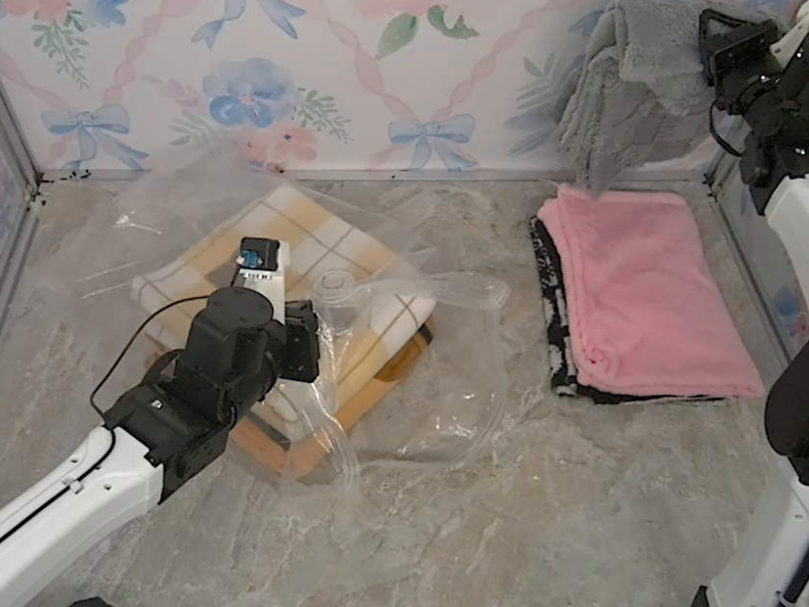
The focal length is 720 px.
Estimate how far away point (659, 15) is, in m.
0.835
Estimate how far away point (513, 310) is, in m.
1.066
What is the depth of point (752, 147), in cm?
70.5
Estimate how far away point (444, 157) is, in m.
1.255
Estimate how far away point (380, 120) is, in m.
1.192
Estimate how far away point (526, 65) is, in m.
1.114
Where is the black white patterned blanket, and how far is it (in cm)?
(547, 258), 108.5 cm
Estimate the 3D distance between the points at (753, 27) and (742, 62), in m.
0.036
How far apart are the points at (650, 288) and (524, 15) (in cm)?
43.0
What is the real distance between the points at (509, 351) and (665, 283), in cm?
24.1
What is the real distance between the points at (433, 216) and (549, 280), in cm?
21.8
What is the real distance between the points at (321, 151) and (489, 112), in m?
0.288
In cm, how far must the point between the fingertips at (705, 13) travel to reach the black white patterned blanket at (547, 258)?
39.2
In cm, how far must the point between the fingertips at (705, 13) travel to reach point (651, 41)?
7.7
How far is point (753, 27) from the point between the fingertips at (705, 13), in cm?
9.6
